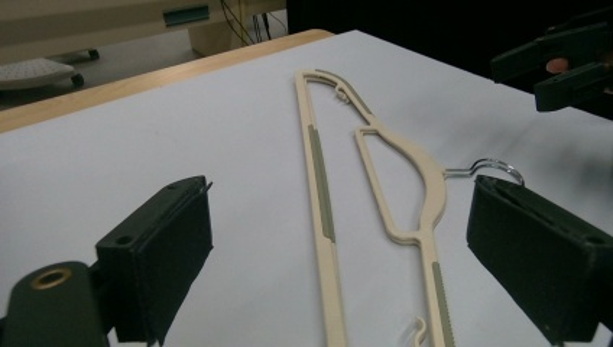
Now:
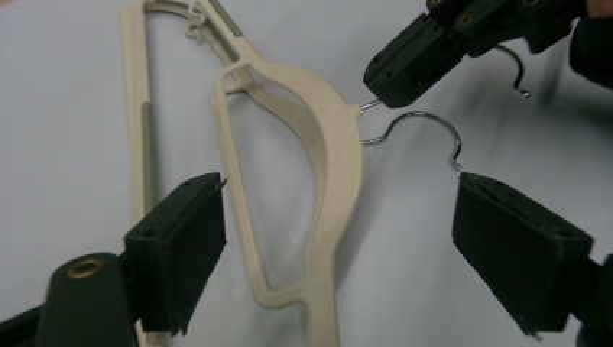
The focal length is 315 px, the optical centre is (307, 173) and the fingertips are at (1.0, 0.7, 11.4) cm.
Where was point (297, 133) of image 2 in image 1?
[413, 162]
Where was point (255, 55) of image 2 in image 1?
[380, 126]
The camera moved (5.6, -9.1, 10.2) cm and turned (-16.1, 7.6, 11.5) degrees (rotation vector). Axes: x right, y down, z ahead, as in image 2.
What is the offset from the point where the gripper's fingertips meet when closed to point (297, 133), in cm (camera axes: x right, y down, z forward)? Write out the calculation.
In image 1: (413, 162)
Lens distortion: small
Without the rotation = (413, 162) rotated by (16.1, -7.6, -11.5) degrees = (360, 55)
Disparity in y = 55 - 133 = -78 px
Pixels from centre = 55 - 173 = -118 px
Depth = (focal length × move down - pixels from centre × move ahead) / disparity = (315 × (-9.1) - (-118) × 10.2) / (-78) = (-2866.5 - (-1203.6)) / (-78) = -1662.9 / (-78) = 21.3 cm
Right of the camera = (x - centre x) × depth / focal length = (297 - 307) × 21.3 / 315 = -0.7 cm
Down from the camera = (y - centre y) × depth / focal length = (133 - 173) × 21.3 / 315 = -2.7 cm
Offset = (right, down, depth) - fingertips = (-0.7, -2.7, 21.3) - (1.0, 0.7, 11.4) = (-1.7, -3.4, 9.9) cm
Between the fingers? no
